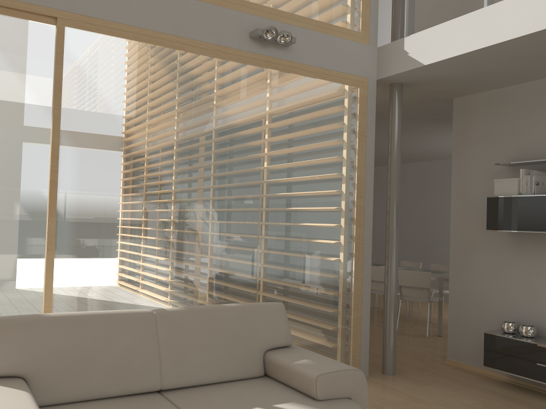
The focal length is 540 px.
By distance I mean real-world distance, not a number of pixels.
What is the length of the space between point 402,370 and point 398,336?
63.8 inches

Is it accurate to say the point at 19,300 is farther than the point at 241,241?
No

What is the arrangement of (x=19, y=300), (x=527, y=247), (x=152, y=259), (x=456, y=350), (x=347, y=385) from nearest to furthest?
(x=347, y=385) → (x=19, y=300) → (x=152, y=259) → (x=527, y=247) → (x=456, y=350)

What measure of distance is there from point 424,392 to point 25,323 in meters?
3.24

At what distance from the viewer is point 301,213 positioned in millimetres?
4548

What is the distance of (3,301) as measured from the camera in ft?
11.1

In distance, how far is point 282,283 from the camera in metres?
4.44

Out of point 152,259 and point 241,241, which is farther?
point 241,241

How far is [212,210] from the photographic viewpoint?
4119 millimetres

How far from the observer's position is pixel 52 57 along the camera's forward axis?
355 cm

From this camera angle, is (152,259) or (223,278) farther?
(223,278)

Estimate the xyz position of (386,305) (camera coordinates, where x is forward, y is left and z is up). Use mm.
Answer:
(5028, -1047, -931)

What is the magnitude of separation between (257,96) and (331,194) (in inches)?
42.1

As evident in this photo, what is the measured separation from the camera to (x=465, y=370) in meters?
5.29

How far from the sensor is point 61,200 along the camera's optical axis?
354cm

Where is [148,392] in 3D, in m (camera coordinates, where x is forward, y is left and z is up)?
(2.90, 0.66, -1.01)

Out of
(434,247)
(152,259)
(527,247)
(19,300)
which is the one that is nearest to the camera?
(19,300)

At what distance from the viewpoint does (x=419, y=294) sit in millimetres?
6973

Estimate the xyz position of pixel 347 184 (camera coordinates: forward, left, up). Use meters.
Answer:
(4.82, -0.66, 0.18)

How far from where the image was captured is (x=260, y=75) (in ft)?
14.3

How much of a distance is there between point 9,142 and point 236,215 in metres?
1.67

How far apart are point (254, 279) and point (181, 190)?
92 centimetres

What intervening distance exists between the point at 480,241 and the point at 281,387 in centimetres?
302
